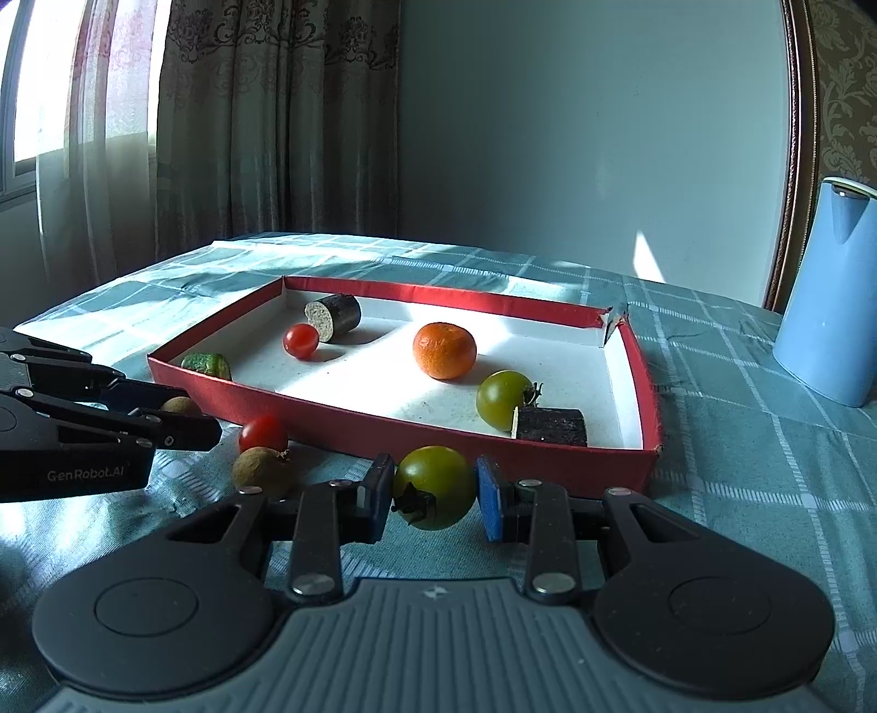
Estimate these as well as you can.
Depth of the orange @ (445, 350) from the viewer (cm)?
26.9
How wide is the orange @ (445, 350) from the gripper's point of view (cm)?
4.3
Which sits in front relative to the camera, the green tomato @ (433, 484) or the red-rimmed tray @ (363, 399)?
green tomato
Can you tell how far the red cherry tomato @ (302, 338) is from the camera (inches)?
11.4
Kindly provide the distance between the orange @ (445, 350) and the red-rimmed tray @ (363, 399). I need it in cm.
6.2
